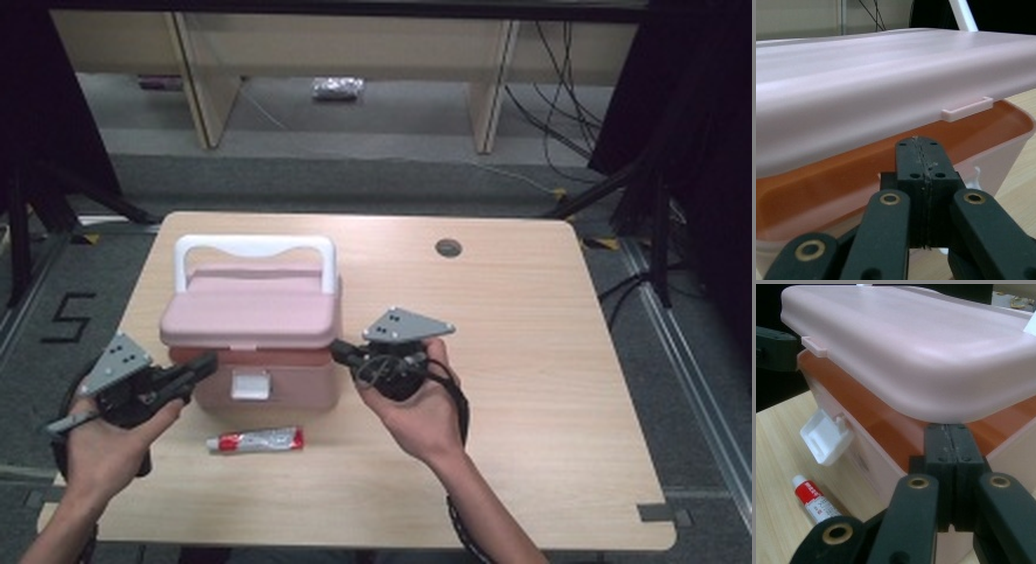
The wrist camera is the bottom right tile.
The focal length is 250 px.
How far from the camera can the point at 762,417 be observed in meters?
0.410

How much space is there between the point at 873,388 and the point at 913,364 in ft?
0.112

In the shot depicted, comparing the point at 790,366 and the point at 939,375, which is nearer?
the point at 939,375

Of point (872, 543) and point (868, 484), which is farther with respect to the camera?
point (868, 484)

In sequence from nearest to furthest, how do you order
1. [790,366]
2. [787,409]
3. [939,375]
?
[939,375], [790,366], [787,409]

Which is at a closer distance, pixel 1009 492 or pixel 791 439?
pixel 1009 492

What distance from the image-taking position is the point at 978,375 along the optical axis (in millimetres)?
90

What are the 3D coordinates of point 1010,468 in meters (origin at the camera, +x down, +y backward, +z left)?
(0.027, -0.148, -0.070)

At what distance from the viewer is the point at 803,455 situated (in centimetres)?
33.3

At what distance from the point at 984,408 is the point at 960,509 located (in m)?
0.042

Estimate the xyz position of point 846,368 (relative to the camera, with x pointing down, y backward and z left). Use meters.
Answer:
(-0.033, -0.153, 0.029)

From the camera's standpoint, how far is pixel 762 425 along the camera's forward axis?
0.394m

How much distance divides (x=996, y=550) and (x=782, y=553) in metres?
0.238

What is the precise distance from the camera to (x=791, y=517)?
0.880 feet

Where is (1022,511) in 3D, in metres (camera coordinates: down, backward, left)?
(0.020, -0.055, -0.029)

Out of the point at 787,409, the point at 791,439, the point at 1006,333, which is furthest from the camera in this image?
the point at 787,409

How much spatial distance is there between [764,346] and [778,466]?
0.193 m

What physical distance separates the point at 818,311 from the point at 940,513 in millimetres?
161

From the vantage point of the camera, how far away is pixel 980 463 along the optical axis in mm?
71

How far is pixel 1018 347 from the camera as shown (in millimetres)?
98

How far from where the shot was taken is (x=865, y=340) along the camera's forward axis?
121 millimetres

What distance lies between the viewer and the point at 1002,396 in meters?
0.102

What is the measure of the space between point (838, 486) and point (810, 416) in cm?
14.8
